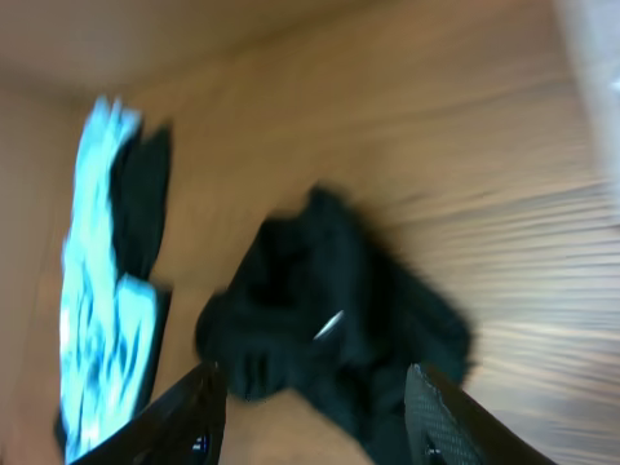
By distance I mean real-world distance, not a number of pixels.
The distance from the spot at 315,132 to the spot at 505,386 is fourteen inches.
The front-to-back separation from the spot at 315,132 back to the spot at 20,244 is thirteen inches.
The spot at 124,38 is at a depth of twenty-six inches.
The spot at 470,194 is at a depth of sixteen inches.
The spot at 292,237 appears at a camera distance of eighteen inches.
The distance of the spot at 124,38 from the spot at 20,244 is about nineteen inches.
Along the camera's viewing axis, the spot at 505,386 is fourteen inches out.
